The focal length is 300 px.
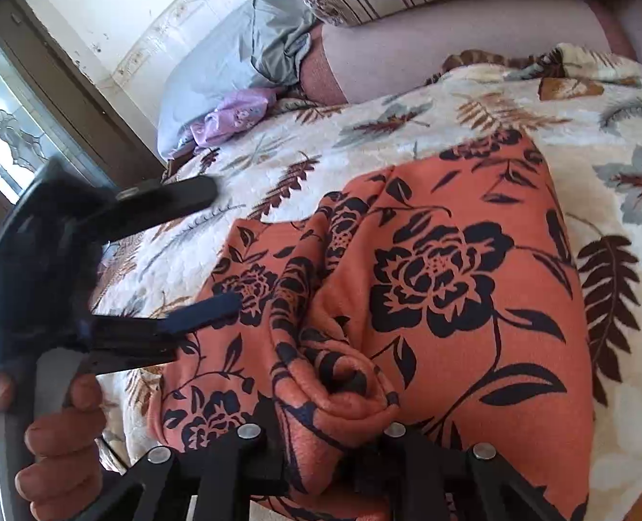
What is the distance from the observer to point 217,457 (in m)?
0.06

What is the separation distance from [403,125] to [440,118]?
0.06 metres

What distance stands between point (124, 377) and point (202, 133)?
0.60 metres

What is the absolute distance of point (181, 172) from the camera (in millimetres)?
728

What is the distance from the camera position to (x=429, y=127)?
351mm

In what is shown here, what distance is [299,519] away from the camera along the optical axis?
10.6 centimetres

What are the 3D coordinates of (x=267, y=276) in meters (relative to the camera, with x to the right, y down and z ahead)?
(-0.046, 0.014, 0.253)

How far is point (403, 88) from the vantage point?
0.51 metres

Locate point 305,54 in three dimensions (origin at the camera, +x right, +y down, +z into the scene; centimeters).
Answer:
(-3.3, -46.9, 55.1)

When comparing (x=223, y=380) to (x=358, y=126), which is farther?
(x=358, y=126)

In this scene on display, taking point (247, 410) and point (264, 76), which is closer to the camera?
point (247, 410)

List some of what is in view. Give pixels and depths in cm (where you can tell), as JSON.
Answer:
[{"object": "grey cloth", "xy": [273, 42], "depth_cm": 55.8}, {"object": "pinkish sheet", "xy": [457, 47]}]

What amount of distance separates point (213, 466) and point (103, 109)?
141.5 centimetres

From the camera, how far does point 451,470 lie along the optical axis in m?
0.06

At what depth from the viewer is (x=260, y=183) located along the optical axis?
17.42 inches

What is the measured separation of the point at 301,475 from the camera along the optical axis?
0.211ft

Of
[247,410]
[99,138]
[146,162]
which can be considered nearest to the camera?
[247,410]

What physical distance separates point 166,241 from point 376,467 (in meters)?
0.55
